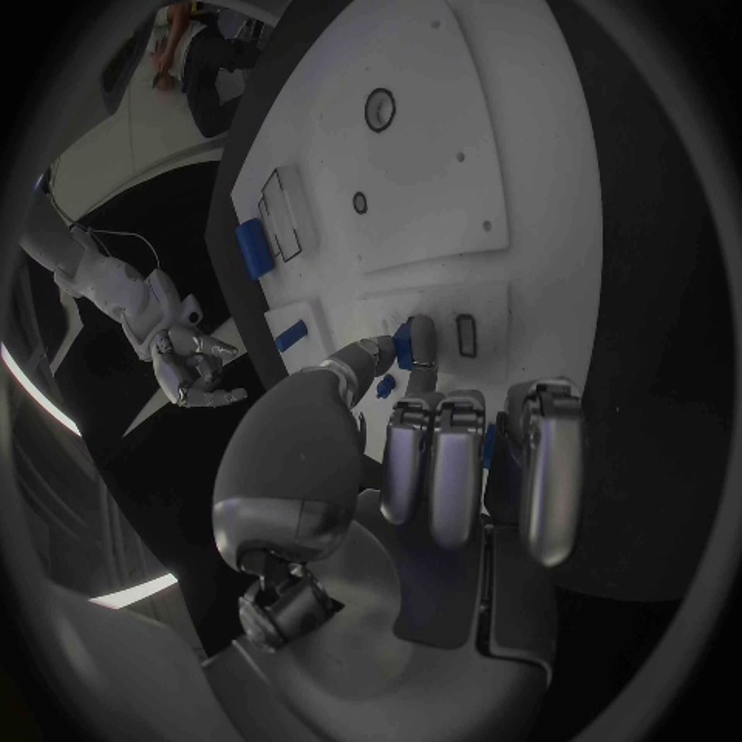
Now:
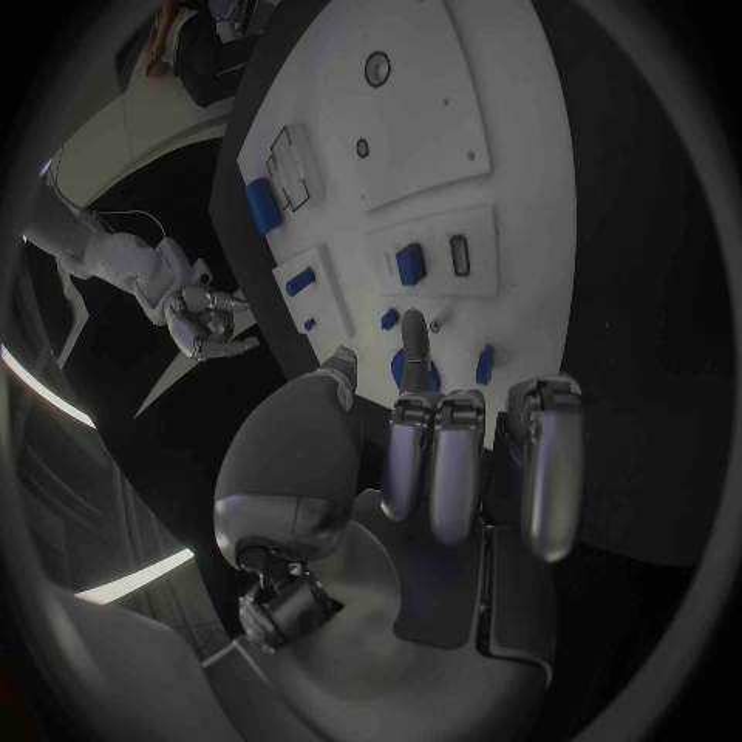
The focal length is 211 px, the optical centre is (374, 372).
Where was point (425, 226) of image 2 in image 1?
[429, 299]
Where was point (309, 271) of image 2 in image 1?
[302, 324]
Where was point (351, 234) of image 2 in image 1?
[346, 293]
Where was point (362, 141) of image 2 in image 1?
[360, 195]
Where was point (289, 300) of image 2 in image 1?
[281, 351]
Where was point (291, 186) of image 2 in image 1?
[283, 234]
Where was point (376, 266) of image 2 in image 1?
[372, 333]
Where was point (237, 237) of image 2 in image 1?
[231, 272]
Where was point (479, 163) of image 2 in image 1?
[497, 236]
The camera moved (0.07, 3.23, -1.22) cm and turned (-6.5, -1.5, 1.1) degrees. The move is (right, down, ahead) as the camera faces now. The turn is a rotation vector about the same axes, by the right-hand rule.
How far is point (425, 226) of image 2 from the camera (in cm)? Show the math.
Match in image 1: (429, 299)
Lens distortion: too large to triangulate
Estimated depth ≈ 13.7 cm
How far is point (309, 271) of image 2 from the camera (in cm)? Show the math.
Match in image 1: (302, 324)
Lens distortion: too large to triangulate
Estimated depth ≈ 24.4 cm
